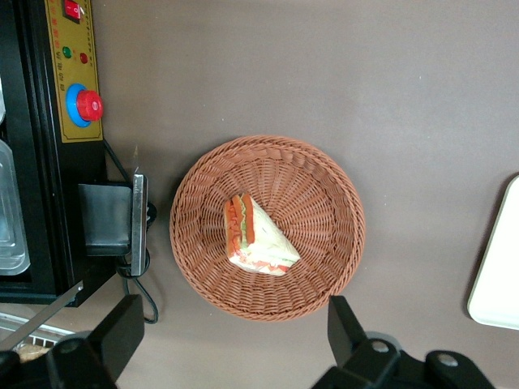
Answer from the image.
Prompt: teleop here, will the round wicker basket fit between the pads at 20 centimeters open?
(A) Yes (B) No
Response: (B) No

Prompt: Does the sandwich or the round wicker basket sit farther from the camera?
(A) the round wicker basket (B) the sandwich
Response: (A) the round wicker basket

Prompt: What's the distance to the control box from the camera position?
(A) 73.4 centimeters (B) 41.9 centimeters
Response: (B) 41.9 centimeters

